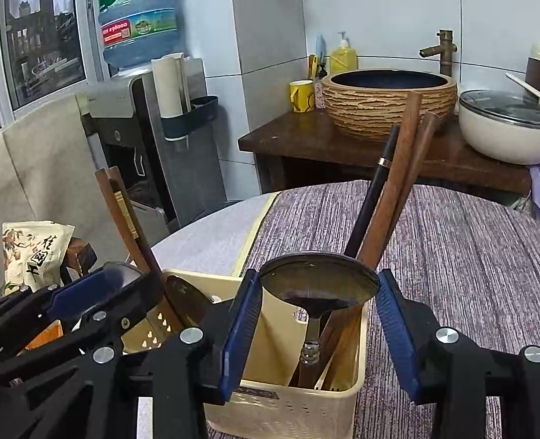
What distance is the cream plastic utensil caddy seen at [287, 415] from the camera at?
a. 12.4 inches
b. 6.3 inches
b.

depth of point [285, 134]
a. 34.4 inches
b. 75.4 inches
a.

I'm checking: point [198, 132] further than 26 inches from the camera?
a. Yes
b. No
a.

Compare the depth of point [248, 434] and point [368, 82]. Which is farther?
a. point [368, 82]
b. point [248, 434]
a.

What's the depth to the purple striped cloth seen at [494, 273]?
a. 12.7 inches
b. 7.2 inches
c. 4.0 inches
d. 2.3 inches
a.

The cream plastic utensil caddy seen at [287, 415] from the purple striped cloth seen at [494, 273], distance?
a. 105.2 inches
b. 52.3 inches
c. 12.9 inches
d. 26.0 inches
c.

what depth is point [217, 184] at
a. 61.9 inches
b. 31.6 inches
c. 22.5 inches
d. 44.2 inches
d.

